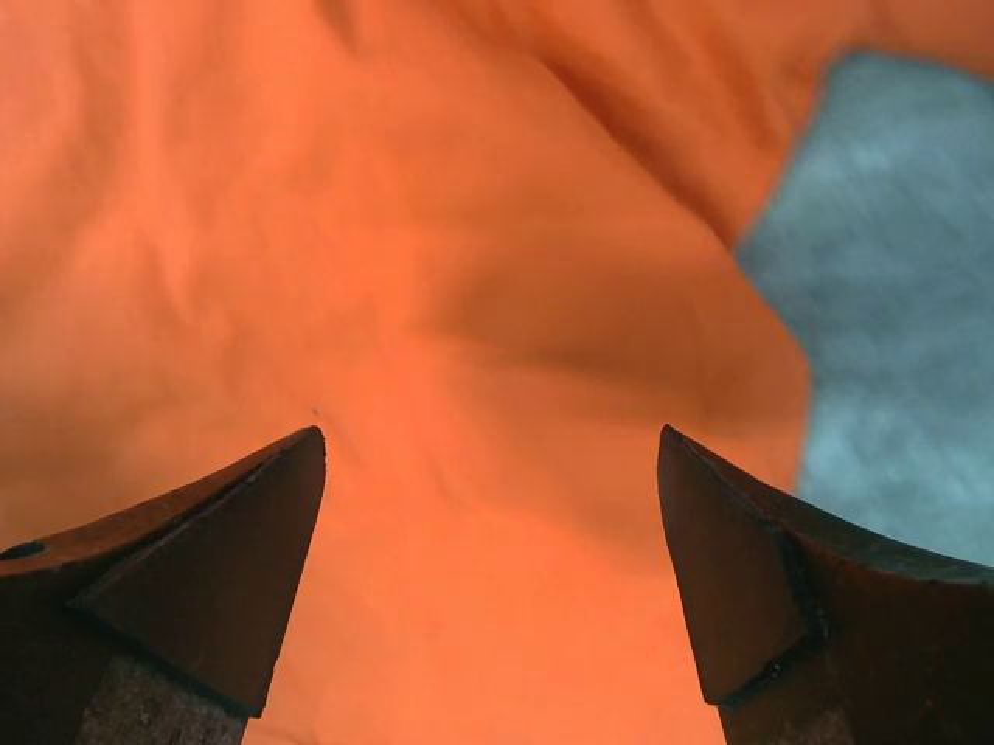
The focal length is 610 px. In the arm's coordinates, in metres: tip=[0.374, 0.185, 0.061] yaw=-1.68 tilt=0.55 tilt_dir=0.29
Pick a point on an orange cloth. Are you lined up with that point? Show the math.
Orange cloth: at (429, 228)
Spot straight below the gripper: (529, 375)
Offset right in the picture: about -0.031 m
Offset up in the picture: about 0.044 m
Picture right, in the arm's axes = (cos(yaw), sin(yaw)) = (cos(-1.68), sin(-1.68)) = (-0.109, -0.994)
Picture up, in the arm's axes = (-sin(yaw), cos(yaw)) = (0.994, -0.109)
Move = offset right * picture right + offset up * picture up = -0.031 * (-0.109, -0.994) + 0.044 * (0.994, -0.109) = (0.047, 0.026) m
Target = tip + move = (0.374, 0.185) + (0.047, 0.026) = (0.421, 0.211) m
Length of the move = sqrt(0.047^2 + 0.026^2) = 0.054 m
Lined up (within 0.02 m)? 0.054 >= 0.02, so no
